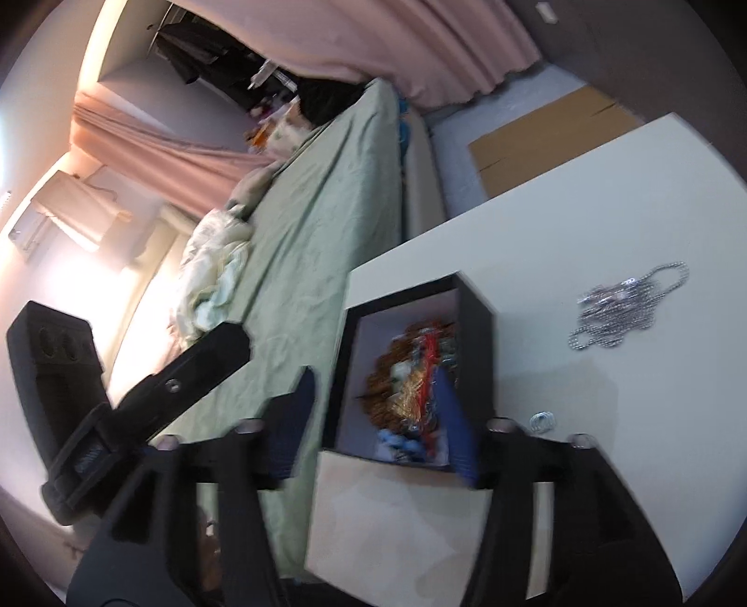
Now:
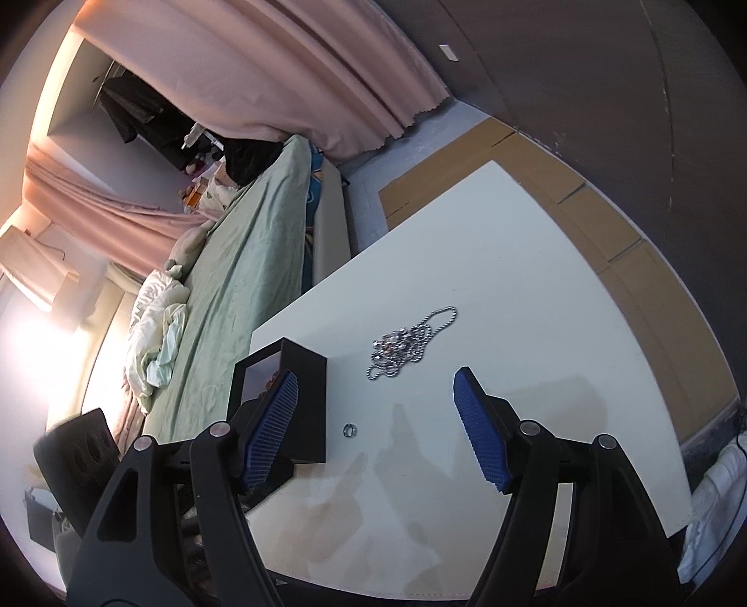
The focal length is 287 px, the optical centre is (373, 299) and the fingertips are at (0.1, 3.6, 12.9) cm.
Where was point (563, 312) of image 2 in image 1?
out of view
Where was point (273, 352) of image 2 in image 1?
[422, 297]
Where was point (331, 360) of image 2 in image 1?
[503, 316]
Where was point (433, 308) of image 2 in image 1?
[655, 263]
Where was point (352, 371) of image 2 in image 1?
[544, 334]
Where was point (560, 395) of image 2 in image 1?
out of view
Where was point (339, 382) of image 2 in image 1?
[520, 349]
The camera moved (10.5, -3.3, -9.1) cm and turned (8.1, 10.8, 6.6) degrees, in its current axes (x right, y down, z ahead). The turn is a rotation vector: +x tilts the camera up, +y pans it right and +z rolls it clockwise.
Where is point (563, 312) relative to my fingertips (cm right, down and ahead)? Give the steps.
Same point in image 1: out of view, so can't triangulate
Depth: about 16.4 cm
Right of the camera: about 12.9 cm
Down from the camera: about 0.9 cm
From the fingertips = (right, down, depth) - fingertips = (12.9, 0.9, 16.4) - (0.1, 3.6, 12.9) = (12.8, -2.7, 3.5) cm
Between the fingers? no
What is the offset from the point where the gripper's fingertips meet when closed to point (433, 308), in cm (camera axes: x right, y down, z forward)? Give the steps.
Same point in image 1: (655, 263)
Lens distortion: too large to triangulate
Depth: about 24.4 cm
Right of the camera = (x - centre x) * depth / focal length = (433 - 373) * 24.4 / 287 = 5.1 cm
Down from the camera = (y - centre y) * depth / focal length = (308 - 299) * 24.4 / 287 = 0.8 cm
From the fingertips = (right, down, depth) - fingertips = (5.1, 0.8, 24.4) - (0.1, 3.6, 12.9) = (5.0, -2.8, 11.5) cm
Between the fingers? no
